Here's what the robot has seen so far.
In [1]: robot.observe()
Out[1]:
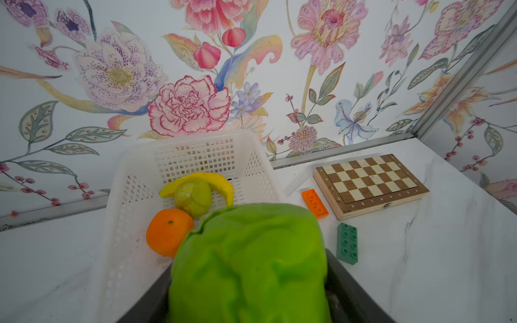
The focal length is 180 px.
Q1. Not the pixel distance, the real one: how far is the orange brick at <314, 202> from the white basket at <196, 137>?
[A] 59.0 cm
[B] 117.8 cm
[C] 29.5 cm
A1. [C]

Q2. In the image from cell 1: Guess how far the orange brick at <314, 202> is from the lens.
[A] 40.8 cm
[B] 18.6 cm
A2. [A]

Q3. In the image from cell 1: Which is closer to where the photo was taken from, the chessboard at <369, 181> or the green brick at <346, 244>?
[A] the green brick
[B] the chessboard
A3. [A]

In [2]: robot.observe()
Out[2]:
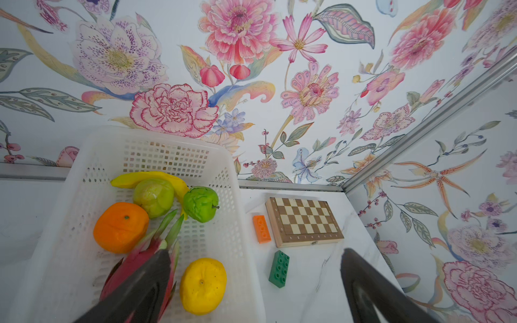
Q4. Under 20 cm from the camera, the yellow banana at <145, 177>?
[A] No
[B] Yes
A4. [A]

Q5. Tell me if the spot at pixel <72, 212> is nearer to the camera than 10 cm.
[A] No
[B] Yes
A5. [A]

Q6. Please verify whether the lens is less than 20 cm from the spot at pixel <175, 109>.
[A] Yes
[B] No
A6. [B]

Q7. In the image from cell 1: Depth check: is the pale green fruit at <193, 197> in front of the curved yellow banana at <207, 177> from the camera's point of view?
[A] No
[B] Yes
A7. [B]

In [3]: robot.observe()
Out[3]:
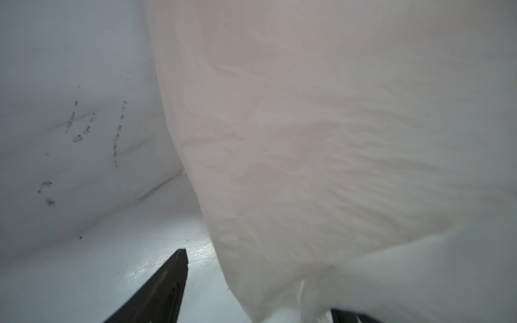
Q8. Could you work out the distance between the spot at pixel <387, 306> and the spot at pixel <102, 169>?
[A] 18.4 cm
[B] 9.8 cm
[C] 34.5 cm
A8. [A]

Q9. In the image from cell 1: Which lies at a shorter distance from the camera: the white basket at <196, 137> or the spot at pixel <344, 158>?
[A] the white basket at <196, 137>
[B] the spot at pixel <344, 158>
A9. [A]

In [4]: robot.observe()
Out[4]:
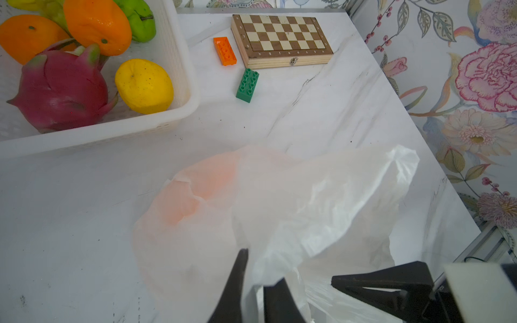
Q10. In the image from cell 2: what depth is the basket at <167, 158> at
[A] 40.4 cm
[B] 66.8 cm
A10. [A]

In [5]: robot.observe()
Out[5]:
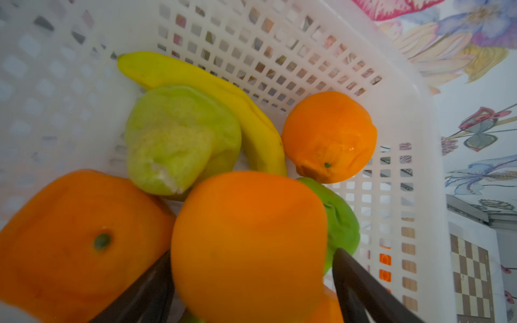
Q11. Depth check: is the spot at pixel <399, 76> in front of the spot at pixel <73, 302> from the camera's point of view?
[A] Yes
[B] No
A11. [B]

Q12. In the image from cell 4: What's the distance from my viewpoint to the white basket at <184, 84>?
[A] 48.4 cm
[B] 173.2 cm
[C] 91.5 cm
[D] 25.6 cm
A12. [D]

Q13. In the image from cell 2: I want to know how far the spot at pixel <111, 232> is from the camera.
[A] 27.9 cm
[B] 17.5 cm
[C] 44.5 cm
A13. [A]

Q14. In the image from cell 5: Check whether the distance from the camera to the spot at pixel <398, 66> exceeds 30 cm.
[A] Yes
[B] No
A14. [B]

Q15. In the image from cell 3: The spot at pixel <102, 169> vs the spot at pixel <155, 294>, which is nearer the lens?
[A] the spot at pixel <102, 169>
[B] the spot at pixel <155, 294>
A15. [B]

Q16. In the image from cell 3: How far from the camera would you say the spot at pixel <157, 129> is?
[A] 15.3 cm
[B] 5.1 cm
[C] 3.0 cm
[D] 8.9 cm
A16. [A]

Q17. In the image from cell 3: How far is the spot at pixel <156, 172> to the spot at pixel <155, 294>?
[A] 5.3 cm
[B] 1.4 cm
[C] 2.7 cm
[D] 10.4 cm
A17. [D]

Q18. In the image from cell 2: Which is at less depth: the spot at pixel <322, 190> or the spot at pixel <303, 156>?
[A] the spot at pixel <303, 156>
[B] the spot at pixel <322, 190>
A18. [A]

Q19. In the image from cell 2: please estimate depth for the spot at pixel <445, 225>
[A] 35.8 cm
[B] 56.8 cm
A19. [B]

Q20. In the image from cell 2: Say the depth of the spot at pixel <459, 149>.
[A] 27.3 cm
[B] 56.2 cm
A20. [B]

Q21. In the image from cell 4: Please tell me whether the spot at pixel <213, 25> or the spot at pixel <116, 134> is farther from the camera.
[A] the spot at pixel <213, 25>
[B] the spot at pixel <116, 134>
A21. [A]

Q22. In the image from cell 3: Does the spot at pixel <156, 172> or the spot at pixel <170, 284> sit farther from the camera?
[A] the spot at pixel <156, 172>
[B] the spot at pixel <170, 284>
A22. [A]

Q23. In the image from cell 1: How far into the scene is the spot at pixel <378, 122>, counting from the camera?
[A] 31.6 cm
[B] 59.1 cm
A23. [B]

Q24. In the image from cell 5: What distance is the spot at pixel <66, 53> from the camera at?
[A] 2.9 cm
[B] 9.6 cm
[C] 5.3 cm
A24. [B]

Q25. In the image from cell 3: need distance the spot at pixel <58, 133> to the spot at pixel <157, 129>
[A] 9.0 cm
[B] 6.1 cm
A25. [B]

